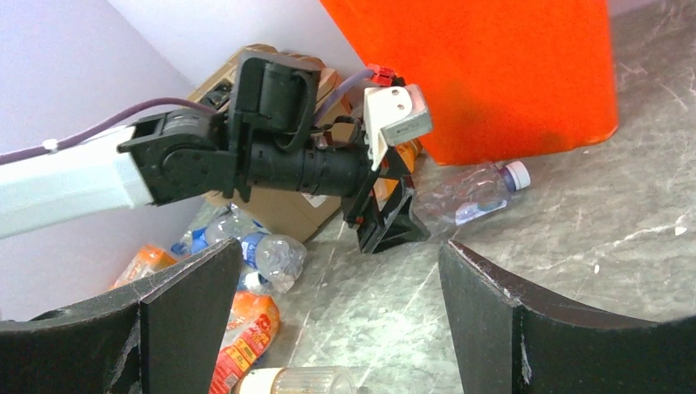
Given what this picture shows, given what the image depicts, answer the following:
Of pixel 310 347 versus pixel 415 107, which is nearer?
pixel 415 107

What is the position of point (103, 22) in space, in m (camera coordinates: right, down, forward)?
(-0.558, -0.398, 0.866)

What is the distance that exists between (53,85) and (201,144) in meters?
0.696

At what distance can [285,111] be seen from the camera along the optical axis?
31.1cm

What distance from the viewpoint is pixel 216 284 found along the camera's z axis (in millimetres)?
122

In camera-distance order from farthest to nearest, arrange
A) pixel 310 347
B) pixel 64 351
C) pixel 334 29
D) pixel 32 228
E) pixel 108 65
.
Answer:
pixel 108 65
pixel 334 29
pixel 310 347
pixel 32 228
pixel 64 351

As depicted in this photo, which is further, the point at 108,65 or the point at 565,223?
the point at 108,65

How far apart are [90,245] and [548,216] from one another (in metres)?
0.845

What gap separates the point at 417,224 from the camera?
1.301 feet

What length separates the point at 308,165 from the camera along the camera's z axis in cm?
34.7

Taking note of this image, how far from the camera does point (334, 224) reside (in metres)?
0.612

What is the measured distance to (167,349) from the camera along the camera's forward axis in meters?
0.091

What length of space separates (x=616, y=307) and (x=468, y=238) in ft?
0.538

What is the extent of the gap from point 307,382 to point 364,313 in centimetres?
11.3

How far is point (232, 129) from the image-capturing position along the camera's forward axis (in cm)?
31.2

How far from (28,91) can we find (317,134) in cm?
71.8

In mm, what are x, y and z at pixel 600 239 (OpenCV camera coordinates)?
(246, 42, 361)

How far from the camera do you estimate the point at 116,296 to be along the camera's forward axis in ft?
0.288

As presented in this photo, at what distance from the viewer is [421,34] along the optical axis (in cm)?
38.8

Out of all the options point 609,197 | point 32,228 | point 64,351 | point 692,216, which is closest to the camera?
point 64,351

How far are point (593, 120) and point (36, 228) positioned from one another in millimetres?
540

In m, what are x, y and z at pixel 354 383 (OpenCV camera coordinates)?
(0.008, 0.202, 0.407)

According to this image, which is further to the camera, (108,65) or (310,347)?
(108,65)
